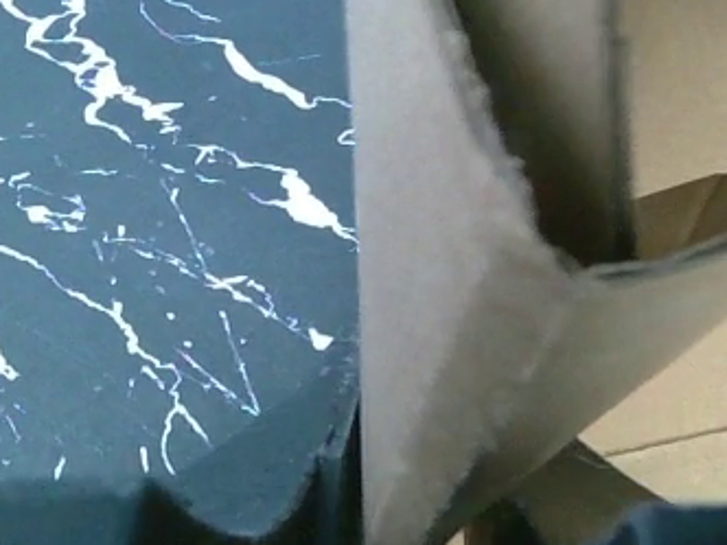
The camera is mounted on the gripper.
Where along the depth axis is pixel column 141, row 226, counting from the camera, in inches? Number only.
10.8
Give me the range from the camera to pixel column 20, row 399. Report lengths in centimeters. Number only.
23.9
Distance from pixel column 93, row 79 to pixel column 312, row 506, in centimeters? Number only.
27.3
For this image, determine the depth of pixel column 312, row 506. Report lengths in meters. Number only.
0.079
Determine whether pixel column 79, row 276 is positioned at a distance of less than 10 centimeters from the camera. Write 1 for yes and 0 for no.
0
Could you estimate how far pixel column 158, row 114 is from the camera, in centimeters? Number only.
30.6
